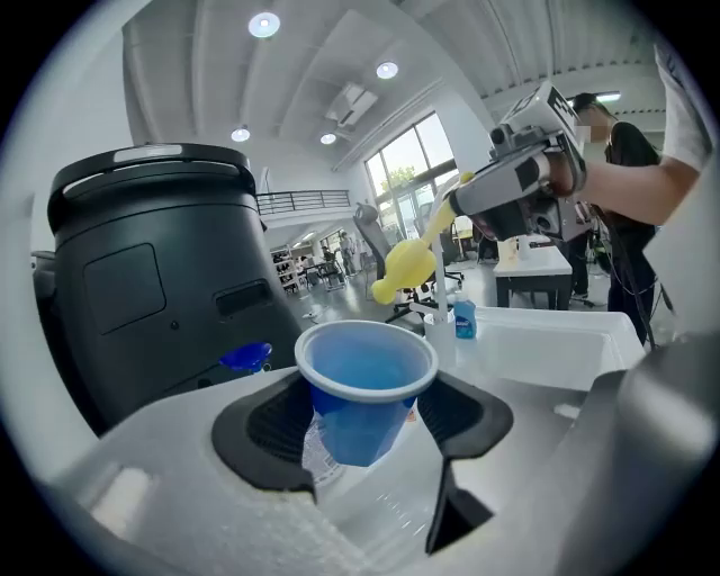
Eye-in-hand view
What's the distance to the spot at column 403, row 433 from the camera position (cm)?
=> 19.0 cm
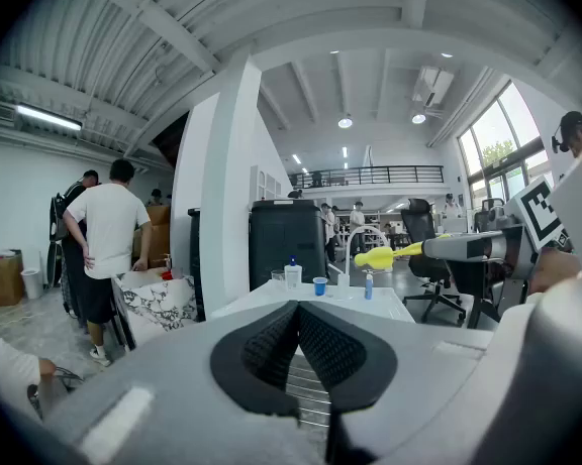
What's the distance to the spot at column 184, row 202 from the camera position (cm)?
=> 146.5 cm
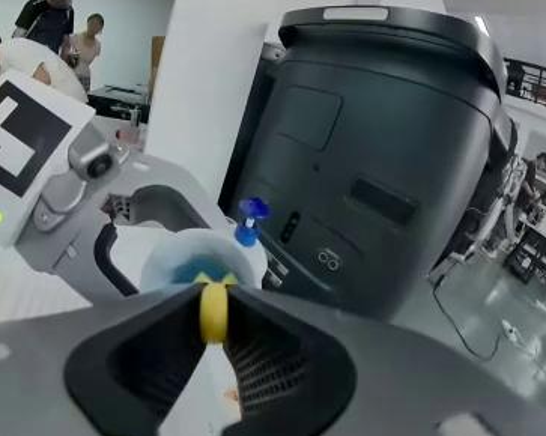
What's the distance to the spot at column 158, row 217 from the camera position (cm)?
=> 16.8 cm
